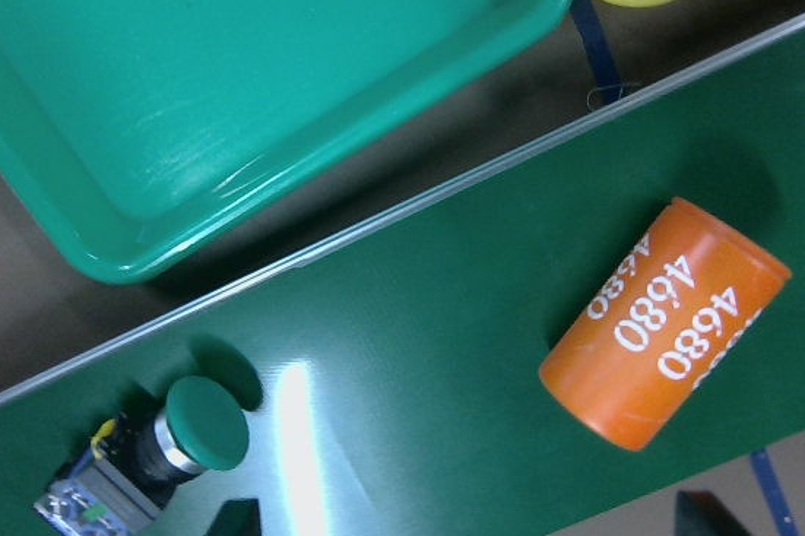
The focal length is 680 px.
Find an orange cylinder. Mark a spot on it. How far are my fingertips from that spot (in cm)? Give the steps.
Where the fingertips would meet: pixel (464, 515), depth ≈ 16.0 cm
Orange cylinder: pixel (694, 284), depth ≈ 22.1 cm
Ahead = object depth − fingertip depth = 22.1 − 16.0 = 6.1 cm
Right of the fingertips ≈ 7.9 cm
Down from the fingertips ≈ -5.3 cm
Straight-line distance = √(ahead² + right² + down²) = √(6.1² + 7.9² + (-5.3)²) = 11.3 cm
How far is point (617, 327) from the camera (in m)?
0.233
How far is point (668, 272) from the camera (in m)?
0.226
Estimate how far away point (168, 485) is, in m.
0.262
